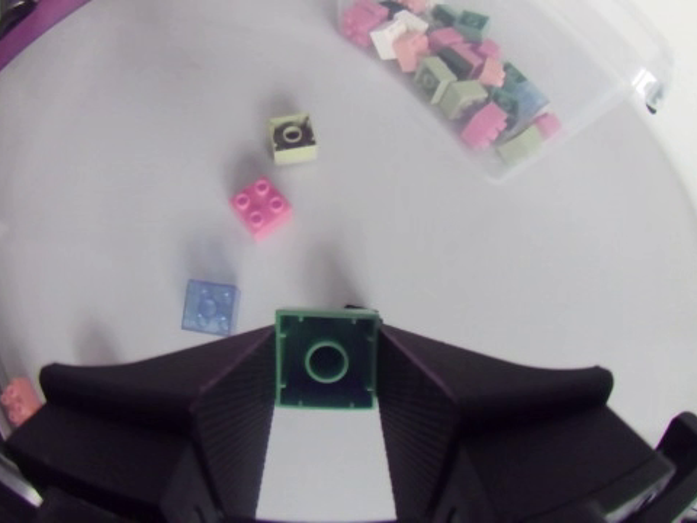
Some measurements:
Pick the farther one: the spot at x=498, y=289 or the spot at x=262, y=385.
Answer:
The spot at x=498, y=289.
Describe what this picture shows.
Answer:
A gripper with dark fingers holds a toy brick above a pale surface, with a few other colourful bricks lying around and a clear container of more bricks nearby.
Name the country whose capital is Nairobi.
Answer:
Kenya
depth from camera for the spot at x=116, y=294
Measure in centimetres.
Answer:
About 19.7 cm.
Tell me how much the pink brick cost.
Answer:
I can't tell its price from a photo.
